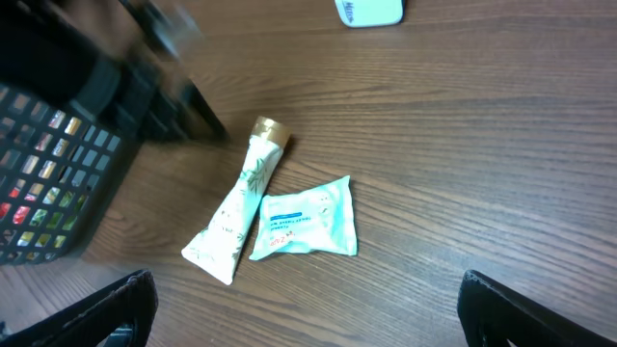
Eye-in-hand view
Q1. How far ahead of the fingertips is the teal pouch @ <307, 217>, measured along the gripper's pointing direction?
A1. ~22.5 cm

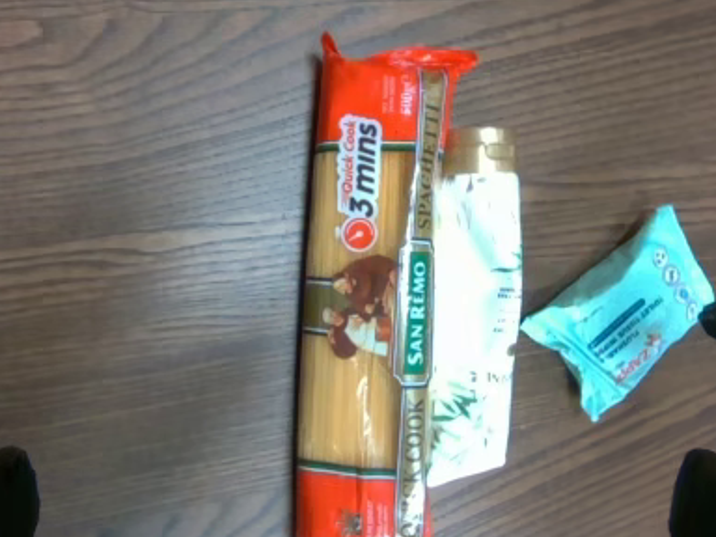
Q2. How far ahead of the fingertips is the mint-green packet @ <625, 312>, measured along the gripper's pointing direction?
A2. ~26.7 cm

